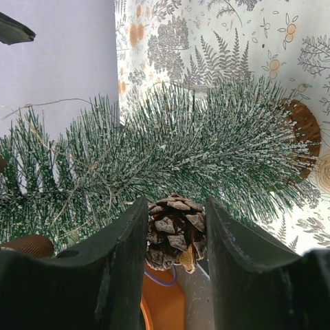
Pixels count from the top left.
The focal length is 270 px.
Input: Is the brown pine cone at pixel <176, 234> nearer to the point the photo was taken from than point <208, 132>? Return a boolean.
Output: true
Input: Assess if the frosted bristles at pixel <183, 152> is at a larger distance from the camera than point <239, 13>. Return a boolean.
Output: false
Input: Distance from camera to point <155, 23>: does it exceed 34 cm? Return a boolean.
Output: true
